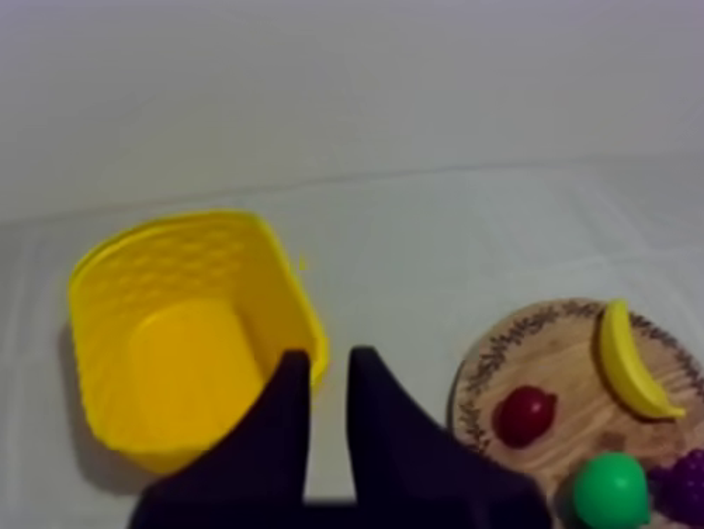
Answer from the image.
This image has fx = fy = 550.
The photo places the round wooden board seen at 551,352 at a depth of 55.0 cm.
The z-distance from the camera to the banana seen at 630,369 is 50.0 cm.
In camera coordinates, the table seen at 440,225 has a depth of 69.0 cm.
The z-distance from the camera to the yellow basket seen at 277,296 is 47.6 cm.
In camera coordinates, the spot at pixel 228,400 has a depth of 49.9 cm.
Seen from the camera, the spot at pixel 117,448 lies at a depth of 33.9 cm.
